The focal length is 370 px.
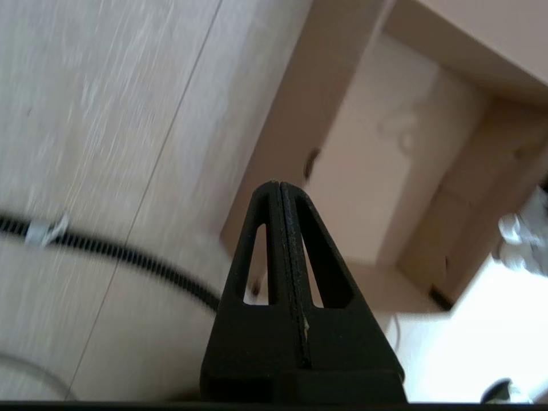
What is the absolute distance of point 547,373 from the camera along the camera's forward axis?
1.101m

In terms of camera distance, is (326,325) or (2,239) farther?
(2,239)

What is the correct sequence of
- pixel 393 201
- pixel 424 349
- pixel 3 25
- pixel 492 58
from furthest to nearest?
pixel 424 349 → pixel 393 201 → pixel 492 58 → pixel 3 25

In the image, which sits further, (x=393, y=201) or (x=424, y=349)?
(x=424, y=349)

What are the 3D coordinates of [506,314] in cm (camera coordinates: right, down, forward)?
(51.4, 24.2, 85.2)

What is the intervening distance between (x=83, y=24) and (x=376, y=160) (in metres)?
0.370

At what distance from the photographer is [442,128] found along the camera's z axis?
1.733ft

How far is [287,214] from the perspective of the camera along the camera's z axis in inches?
4.11

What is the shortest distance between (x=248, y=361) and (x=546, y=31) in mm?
464

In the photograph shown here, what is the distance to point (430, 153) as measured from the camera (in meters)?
0.538

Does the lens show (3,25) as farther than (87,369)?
No

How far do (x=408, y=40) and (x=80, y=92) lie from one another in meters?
0.351

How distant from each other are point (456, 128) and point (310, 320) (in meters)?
0.539

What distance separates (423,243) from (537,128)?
210 mm

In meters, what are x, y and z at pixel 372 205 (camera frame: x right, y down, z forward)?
(0.137, 0.000, 0.531)

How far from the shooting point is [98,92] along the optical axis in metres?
0.342

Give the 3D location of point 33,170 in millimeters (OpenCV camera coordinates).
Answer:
(-235, -34, 344)

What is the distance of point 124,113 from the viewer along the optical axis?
14.11 inches

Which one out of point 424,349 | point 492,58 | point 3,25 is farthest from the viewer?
point 424,349

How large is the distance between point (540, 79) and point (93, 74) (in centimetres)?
44.5

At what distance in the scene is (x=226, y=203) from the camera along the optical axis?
44.8 cm

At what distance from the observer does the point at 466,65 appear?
0.441 meters

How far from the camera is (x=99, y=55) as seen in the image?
32.9 centimetres
